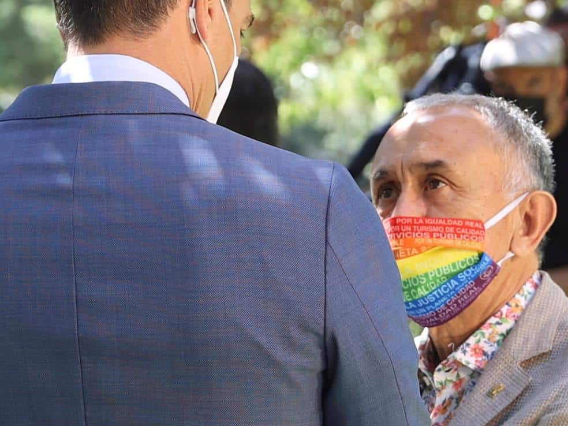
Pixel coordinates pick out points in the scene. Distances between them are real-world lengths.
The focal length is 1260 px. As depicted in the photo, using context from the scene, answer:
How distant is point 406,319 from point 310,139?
32.6 m

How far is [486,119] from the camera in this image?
280 cm

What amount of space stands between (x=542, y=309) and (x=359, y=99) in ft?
32.8

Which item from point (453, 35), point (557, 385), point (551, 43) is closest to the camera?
point (557, 385)

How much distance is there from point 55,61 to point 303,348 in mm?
31980

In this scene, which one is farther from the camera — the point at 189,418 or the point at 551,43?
the point at 551,43

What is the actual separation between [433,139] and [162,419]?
1.22m

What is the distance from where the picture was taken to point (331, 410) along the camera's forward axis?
185 cm

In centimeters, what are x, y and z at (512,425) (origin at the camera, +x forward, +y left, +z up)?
(246, -44, -41)

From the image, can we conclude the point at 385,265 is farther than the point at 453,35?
No

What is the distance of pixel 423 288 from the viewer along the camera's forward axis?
263 centimetres

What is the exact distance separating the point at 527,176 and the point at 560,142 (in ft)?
8.94

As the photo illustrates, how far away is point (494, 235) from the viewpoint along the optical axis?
9.02ft

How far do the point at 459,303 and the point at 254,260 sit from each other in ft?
3.24

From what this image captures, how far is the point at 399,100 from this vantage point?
10533mm

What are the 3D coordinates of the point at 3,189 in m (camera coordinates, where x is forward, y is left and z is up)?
(1.81, 0.41, 0.03)

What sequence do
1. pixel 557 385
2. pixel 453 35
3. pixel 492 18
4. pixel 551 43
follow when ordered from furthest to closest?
pixel 453 35, pixel 492 18, pixel 551 43, pixel 557 385

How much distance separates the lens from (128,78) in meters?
1.91

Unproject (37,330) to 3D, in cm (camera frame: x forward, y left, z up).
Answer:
(177, 35, -17)

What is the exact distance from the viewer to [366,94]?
37.2 feet

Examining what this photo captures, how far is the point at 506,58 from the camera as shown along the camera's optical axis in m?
5.21

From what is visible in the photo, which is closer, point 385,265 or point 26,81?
point 385,265

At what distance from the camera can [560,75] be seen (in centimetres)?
542
